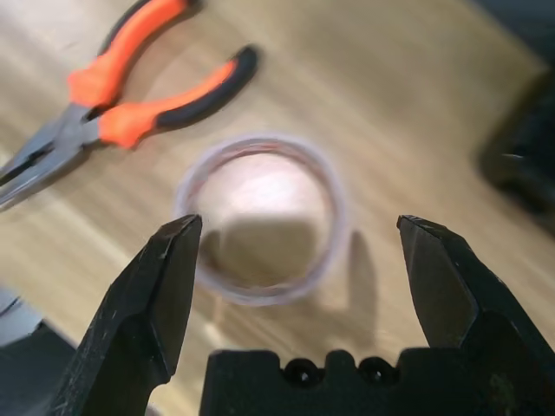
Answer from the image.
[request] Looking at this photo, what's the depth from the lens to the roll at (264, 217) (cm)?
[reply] About 18.1 centimeters.
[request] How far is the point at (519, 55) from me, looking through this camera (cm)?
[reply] Approximately 19.0 centimeters.
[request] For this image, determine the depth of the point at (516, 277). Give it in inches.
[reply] About 7.1 inches from the camera.
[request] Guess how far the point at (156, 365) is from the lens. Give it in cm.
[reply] Approximately 8.3 centimeters.
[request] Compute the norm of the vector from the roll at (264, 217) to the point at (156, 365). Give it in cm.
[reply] My estimate is 10.6 centimeters.
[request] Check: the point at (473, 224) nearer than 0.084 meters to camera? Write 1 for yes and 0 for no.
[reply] 0
